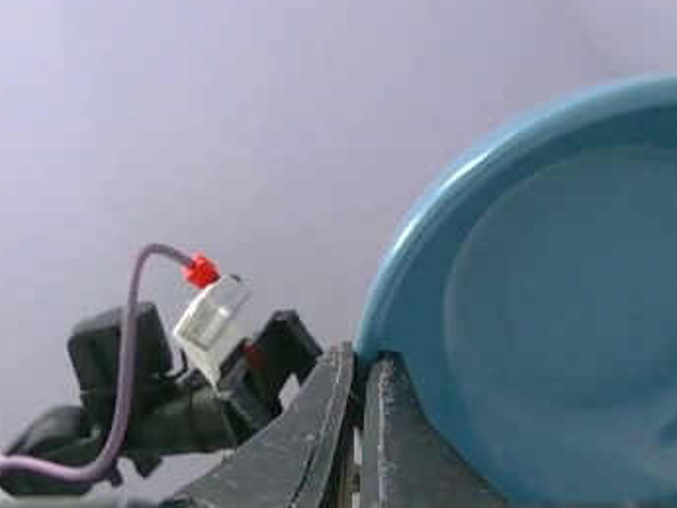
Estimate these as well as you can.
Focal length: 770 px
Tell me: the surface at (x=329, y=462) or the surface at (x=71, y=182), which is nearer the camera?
The surface at (x=329, y=462)
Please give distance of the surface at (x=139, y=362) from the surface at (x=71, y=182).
31 cm
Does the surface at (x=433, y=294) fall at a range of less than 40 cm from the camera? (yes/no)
Yes
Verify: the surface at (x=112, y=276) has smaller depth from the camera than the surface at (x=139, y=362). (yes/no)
No
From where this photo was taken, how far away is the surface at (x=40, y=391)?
87 cm
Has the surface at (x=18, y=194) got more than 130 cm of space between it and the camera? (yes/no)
No
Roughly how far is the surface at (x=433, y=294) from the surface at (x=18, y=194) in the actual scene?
75 cm
